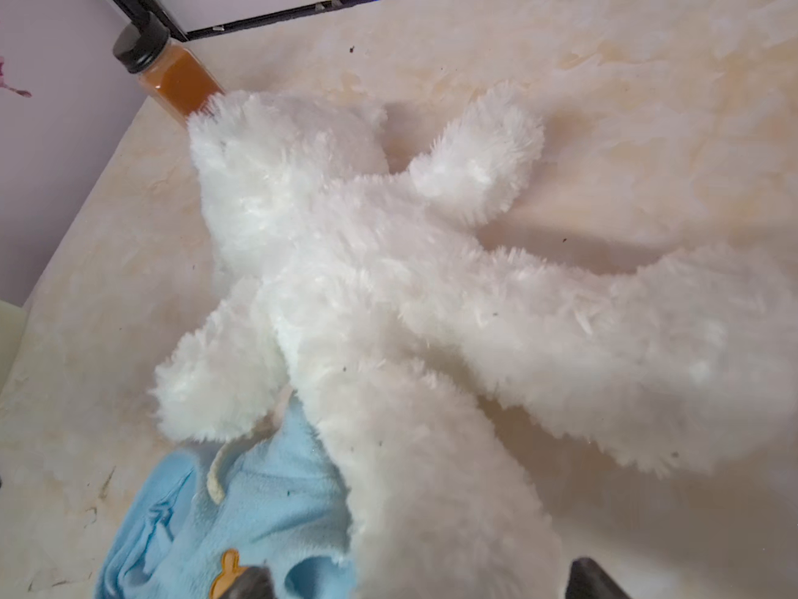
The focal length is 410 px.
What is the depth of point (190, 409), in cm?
16.8
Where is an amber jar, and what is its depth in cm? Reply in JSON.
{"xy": [175, 80], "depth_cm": 32.5}
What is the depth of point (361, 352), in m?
0.158
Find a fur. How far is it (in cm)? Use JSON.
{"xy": [661, 363], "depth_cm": 12.5}
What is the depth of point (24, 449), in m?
0.367
